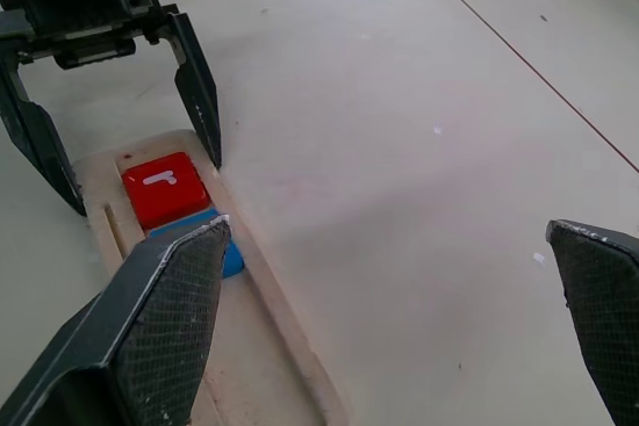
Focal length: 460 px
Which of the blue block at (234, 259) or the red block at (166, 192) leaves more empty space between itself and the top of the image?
The blue block
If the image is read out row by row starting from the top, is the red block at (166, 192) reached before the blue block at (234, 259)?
Yes
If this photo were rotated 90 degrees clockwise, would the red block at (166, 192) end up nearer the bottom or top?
Top
